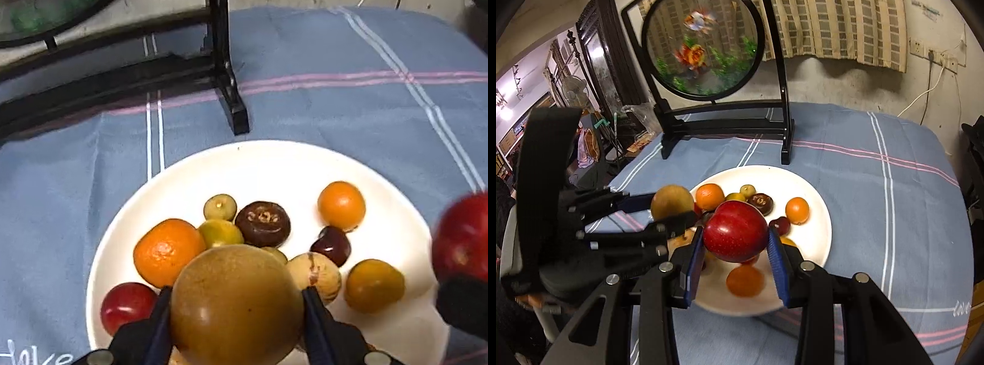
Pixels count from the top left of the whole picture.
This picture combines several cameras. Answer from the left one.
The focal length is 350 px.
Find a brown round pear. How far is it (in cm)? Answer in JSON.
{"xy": [236, 310], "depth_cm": 9.8}
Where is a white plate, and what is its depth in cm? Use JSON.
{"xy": [397, 209], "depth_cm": 25.7}
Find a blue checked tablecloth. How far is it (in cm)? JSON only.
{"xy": [352, 95], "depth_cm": 36.6}
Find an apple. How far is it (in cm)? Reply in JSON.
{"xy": [486, 241], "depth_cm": 8.2}
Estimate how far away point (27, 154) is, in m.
0.344
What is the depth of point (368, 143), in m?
0.328
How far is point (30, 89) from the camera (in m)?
0.409
